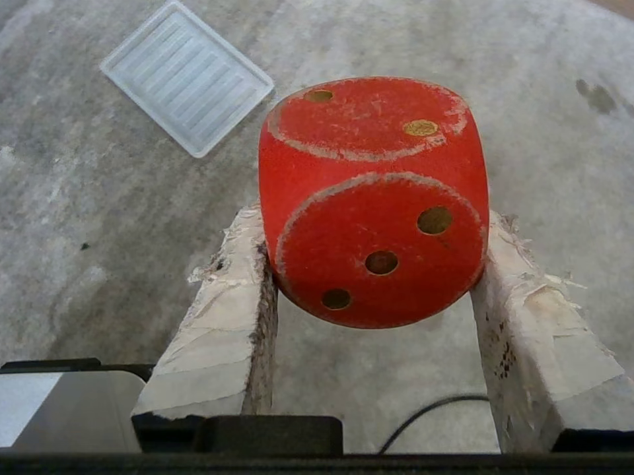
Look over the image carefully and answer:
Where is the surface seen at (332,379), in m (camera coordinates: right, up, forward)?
(0.022, -0.205, 0.609)

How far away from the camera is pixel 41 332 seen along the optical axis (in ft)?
2.21

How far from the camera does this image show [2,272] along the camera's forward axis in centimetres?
70.4

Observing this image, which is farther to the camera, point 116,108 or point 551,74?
point 116,108

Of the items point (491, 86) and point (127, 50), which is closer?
point (491, 86)

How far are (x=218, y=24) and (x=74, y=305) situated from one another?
20.94 inches

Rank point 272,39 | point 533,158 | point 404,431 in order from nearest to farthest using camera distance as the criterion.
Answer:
1. point 404,431
2. point 533,158
3. point 272,39

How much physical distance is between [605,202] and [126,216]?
751 mm

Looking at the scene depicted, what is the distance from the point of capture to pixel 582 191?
62.4 cm

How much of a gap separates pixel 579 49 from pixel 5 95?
994 millimetres

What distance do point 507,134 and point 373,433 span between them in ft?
1.62

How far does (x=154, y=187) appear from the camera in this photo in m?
0.70

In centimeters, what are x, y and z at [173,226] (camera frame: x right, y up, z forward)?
(-22.8, 1.7, 68.5)

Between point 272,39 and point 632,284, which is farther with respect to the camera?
point 272,39

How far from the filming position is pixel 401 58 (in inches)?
27.66

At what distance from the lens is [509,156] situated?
2.118 ft

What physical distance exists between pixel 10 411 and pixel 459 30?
0.79 meters

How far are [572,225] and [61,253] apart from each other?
802mm

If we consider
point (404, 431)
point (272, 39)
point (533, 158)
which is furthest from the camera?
point (272, 39)

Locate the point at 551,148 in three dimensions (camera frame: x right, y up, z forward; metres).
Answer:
(0.366, 0.138, 0.642)

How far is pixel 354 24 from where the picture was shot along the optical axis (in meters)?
0.73

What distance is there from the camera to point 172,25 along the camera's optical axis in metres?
0.77

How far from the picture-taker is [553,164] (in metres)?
0.64
